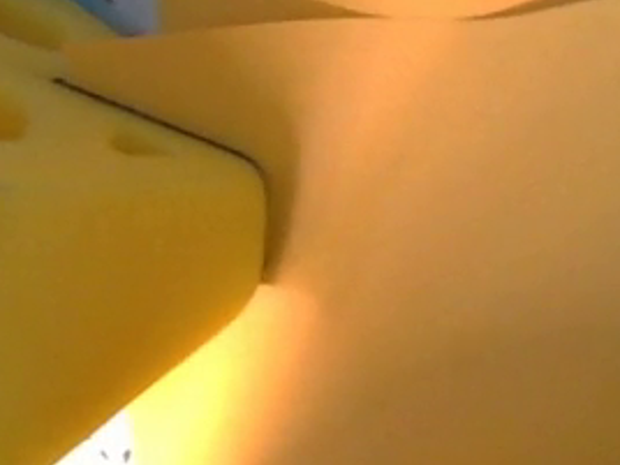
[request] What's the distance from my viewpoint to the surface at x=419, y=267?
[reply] 3.2 inches
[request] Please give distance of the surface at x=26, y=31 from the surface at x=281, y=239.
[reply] 1.3 inches
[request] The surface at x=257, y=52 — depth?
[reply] 3.3 inches
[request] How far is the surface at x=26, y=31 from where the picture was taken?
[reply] 3.6 inches
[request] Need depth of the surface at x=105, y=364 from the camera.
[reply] 3.0 inches
